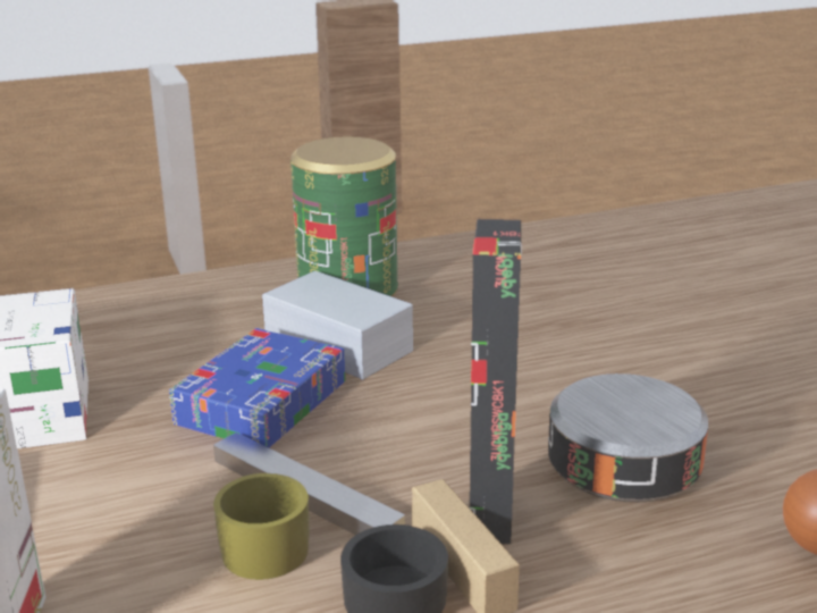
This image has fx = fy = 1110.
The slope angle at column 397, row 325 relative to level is 90°.
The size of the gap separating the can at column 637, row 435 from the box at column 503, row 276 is 3.0 cm.
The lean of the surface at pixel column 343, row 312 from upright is 90°.
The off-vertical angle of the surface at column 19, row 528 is 0°.
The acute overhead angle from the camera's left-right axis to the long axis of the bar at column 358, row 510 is 40°.
